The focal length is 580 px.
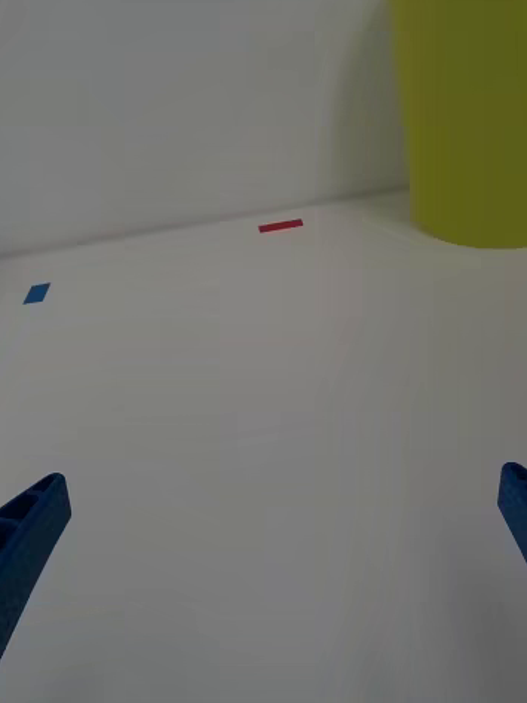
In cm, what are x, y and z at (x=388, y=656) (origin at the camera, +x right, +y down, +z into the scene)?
(4.5, 11.0, 21.4)

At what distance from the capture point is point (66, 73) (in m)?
0.538

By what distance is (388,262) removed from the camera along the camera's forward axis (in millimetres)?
496

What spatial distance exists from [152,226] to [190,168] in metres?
0.077

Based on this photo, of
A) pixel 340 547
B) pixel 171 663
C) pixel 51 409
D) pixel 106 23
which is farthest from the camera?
pixel 106 23

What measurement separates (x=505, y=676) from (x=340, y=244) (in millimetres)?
399

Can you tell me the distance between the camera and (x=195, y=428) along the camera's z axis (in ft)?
1.150

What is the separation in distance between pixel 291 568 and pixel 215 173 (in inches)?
17.71

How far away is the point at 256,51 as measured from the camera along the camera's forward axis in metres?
0.539

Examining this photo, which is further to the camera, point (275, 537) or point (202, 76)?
point (202, 76)

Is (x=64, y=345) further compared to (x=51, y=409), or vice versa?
(x=64, y=345)

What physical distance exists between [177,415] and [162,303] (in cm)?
15.6

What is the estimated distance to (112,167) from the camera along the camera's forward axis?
0.591 metres

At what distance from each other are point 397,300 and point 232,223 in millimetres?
249

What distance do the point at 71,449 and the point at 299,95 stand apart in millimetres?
405

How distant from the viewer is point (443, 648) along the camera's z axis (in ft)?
0.699

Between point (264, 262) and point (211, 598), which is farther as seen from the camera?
point (264, 262)

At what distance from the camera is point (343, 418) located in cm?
33.7

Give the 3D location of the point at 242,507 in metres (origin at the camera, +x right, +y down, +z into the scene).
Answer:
(-0.010, 0.076, 0.290)

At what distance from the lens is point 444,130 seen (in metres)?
0.450

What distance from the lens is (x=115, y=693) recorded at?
220 millimetres

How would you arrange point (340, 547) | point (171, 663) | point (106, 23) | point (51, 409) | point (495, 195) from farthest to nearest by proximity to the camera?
point (106, 23) > point (495, 195) > point (51, 409) > point (340, 547) > point (171, 663)

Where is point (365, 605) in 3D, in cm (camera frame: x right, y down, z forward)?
(4.1, 10.0, 23.3)
